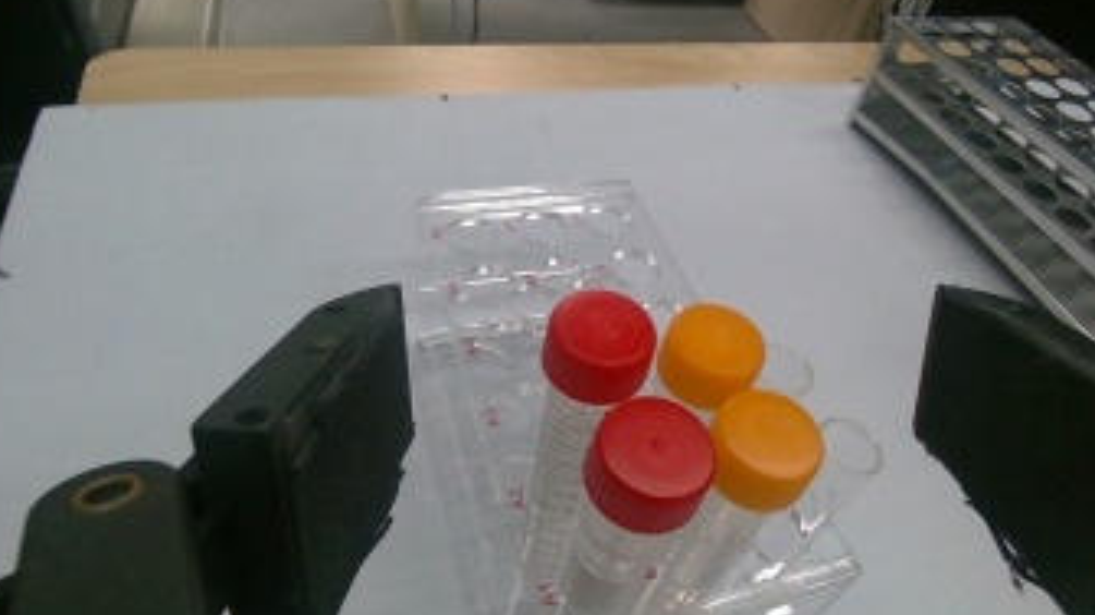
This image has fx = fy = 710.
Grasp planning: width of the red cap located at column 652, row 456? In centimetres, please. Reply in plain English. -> The red cap located at column 652, row 456 has a width of 1.9 cm.
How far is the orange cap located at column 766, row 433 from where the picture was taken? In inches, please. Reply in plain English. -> The distance between the lens and the orange cap located at column 766, row 433 is 5.1 in.
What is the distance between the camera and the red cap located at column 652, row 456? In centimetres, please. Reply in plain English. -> The distance between the lens and the red cap located at column 652, row 456 is 11.5 cm.
